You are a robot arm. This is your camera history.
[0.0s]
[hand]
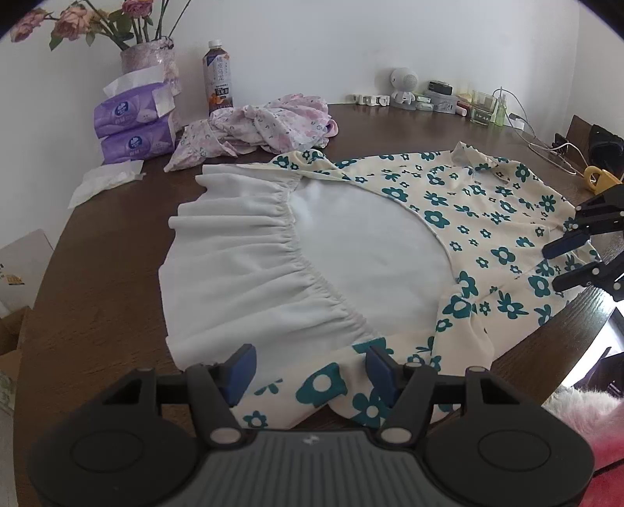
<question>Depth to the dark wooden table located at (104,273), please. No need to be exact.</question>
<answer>10 inches.</answer>
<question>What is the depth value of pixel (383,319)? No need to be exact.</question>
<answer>8 inches.</answer>
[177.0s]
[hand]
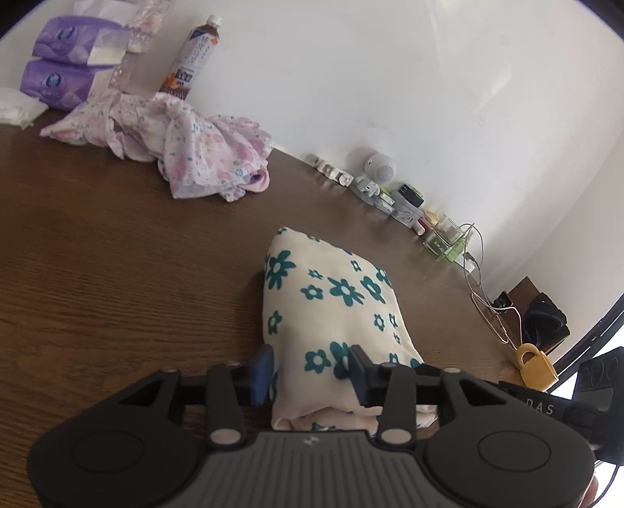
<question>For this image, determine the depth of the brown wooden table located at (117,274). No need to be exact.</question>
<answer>7 inches.</answer>
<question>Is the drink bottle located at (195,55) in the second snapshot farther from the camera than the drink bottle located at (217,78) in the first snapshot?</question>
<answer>No.</answer>
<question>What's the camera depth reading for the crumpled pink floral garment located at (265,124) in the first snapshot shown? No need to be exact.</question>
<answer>16 inches.</answer>
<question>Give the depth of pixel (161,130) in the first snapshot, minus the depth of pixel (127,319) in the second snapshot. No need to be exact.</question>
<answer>10 inches.</answer>
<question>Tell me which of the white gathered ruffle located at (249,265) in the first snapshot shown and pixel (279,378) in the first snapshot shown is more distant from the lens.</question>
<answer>The white gathered ruffle located at (249,265) in the first snapshot shown.</answer>
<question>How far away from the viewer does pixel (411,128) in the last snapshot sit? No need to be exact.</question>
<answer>27 inches.</answer>
